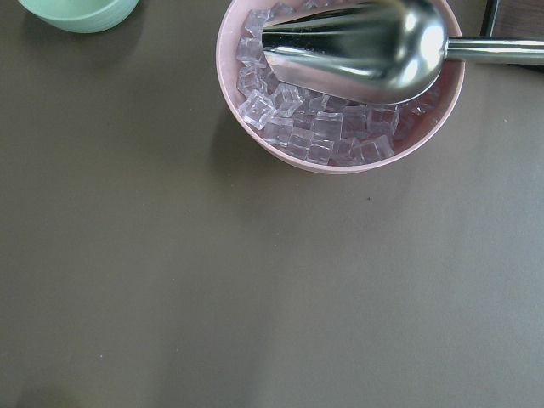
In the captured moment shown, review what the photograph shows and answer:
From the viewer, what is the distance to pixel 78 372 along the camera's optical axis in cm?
36.5

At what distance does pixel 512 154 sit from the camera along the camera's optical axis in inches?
15.53

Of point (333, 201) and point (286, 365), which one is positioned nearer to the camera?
point (286, 365)

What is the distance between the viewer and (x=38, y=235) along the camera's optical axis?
1.281 ft

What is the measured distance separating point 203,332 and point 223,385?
5.0 centimetres

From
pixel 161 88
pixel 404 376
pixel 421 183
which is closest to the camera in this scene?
pixel 404 376

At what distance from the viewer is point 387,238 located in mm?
382

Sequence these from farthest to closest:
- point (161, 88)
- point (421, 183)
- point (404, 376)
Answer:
point (161, 88) > point (421, 183) > point (404, 376)

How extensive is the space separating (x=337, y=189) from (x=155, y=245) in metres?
0.19

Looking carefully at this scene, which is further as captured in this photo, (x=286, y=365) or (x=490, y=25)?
(x=490, y=25)

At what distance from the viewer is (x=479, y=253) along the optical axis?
377 mm

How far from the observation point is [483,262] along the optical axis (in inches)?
14.77

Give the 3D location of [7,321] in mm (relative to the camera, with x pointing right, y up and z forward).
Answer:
(-255, -114, 375)

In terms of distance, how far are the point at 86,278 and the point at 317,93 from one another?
0.28m

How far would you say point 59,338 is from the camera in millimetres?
371

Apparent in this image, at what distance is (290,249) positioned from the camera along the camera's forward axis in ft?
1.25

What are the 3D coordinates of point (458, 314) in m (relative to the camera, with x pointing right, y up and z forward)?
(0.173, -0.105, 0.366)

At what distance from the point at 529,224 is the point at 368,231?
157 mm

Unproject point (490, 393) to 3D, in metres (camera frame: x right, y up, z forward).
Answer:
(0.196, -0.173, 0.353)

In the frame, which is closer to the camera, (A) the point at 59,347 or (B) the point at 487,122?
(A) the point at 59,347

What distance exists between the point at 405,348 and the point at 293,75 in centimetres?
26.7

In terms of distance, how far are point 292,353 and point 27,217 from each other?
294mm

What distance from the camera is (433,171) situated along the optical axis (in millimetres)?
393
